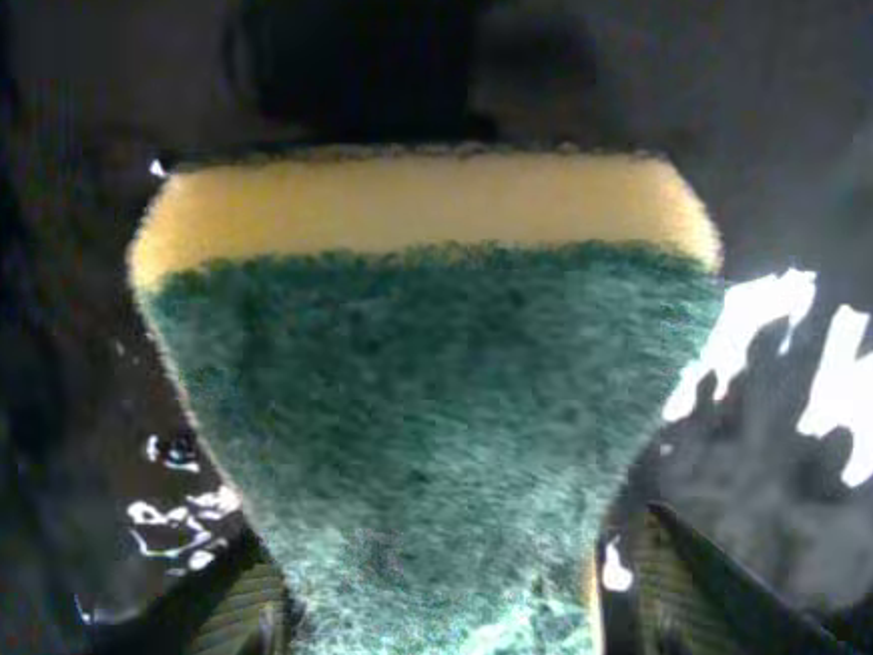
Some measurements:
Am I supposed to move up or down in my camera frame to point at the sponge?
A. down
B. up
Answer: B
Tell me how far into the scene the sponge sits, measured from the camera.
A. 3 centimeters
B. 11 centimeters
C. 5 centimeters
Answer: C
